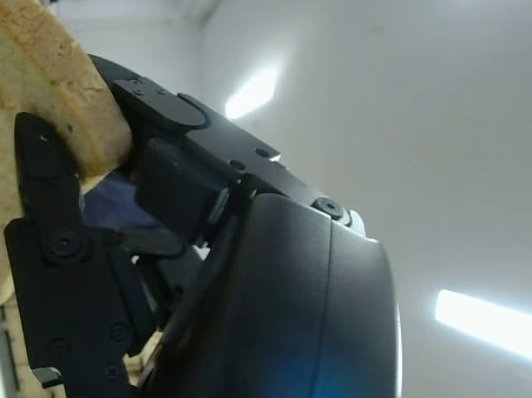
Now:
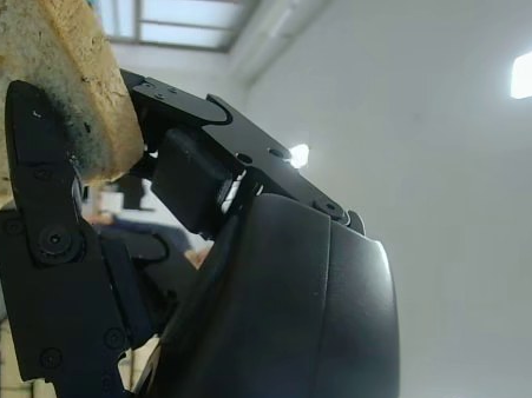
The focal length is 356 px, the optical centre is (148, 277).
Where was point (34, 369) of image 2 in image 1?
on the gripper
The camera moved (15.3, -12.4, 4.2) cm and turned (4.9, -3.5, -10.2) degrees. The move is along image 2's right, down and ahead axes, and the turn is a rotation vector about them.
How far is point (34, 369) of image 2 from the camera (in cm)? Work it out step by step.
Same point in image 1: it moves with the camera, so can't triangulate
Depth ≈ 7.4 cm
